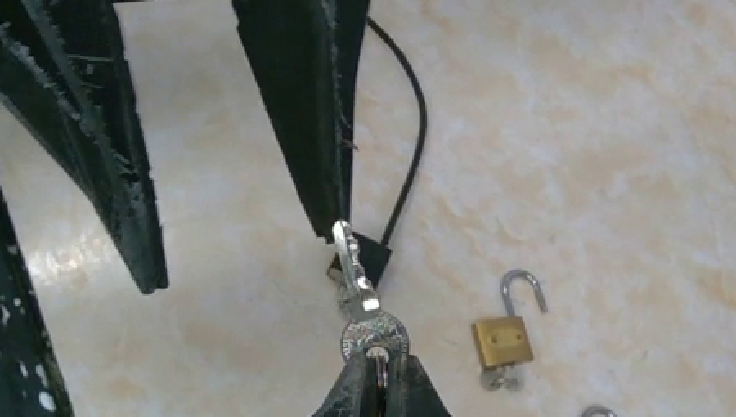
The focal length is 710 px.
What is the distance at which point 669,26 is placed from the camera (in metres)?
0.630

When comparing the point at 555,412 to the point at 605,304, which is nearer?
the point at 555,412

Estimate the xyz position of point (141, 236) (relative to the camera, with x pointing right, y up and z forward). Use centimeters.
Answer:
(-4.9, -0.6, 15.6)

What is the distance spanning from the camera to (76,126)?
15.2 centimetres

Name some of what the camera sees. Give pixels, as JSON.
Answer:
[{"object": "small silvery key", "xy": [360, 290]}]

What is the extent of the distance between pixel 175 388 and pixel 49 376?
0.073 metres

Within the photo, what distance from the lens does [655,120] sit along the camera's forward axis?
0.579 m

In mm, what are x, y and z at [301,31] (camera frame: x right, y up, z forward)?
(-15, 42, 173)

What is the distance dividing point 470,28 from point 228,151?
0.225 m

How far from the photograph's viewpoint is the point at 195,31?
1.758ft

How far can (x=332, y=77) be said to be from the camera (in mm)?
167

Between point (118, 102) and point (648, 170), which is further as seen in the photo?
point (648, 170)

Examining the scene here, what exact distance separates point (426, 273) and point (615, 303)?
142mm

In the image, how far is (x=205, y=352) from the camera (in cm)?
43.7

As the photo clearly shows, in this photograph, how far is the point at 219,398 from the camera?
0.425 metres

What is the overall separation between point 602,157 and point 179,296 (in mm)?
335

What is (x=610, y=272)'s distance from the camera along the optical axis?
51.1 centimetres

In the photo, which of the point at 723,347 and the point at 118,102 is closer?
the point at 118,102
